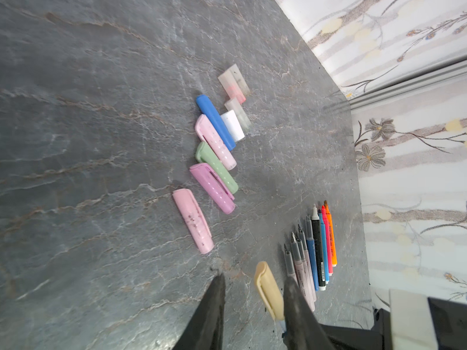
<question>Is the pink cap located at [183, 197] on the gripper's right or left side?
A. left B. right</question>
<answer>A</answer>
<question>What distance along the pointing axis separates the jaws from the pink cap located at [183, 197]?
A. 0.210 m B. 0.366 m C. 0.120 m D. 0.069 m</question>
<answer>D</answer>
